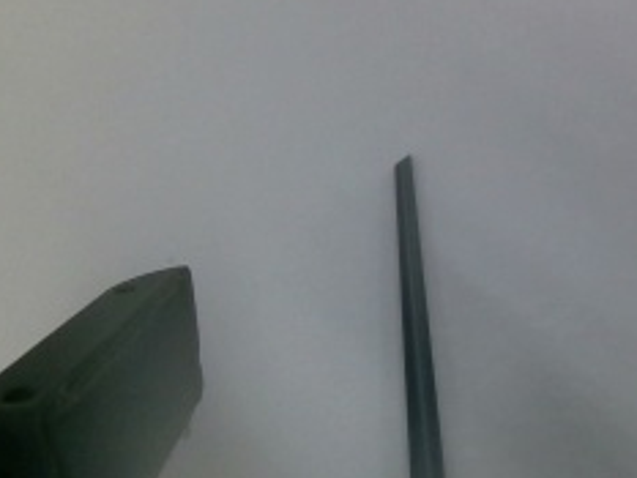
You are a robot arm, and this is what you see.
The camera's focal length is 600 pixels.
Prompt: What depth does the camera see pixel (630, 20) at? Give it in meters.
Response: ~0.185 m.

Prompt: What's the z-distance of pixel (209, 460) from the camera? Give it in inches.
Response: ~6.3 in.

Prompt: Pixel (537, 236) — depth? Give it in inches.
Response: ~6.4 in.

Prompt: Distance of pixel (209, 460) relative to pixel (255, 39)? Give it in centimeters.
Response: ~14.0 cm.

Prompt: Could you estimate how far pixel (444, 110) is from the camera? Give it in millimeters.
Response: ~187 mm.

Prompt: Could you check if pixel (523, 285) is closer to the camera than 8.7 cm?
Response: Nope.

